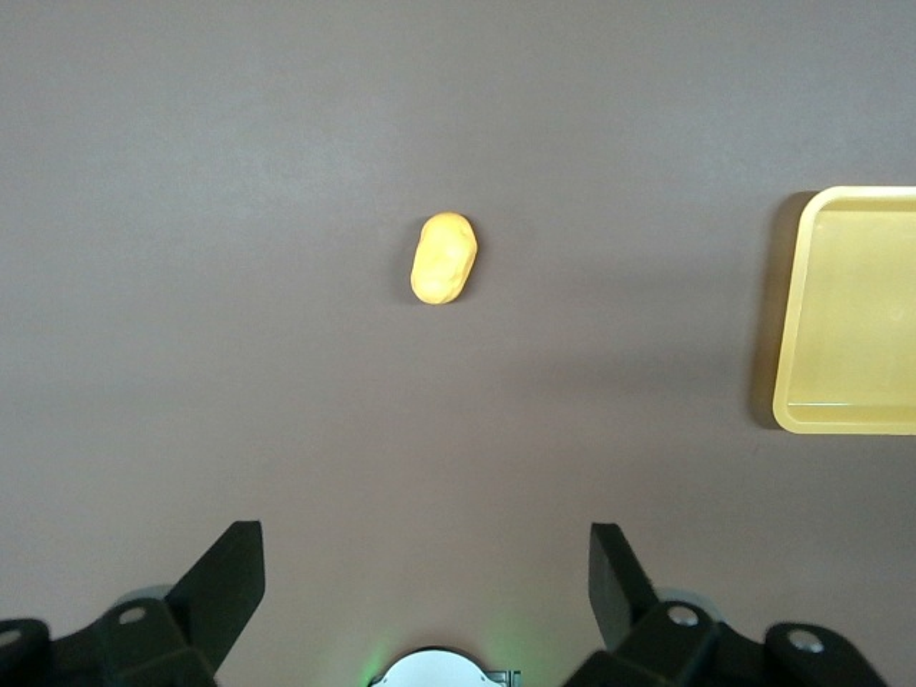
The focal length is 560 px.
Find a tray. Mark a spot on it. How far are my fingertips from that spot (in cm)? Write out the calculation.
Where the fingertips would meet: pixel (427, 559), depth: about 16.4 cm
Tray: pixel (855, 315), depth: about 58.5 cm
Ahead = object depth - fingertip depth = 58.5 - 16.4 = 42.1 cm
Right of the fingertips: about 42.8 cm
Down from the fingertips: about -9.8 cm
Straight-line distance = sqrt(ahead^2 + right^2 + down^2) = sqrt(42.1^2 + 42.8^2 + (-9.8)^2) = 60.8 cm
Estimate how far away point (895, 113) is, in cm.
54.6
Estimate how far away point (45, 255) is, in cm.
59.2
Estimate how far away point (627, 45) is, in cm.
53.7
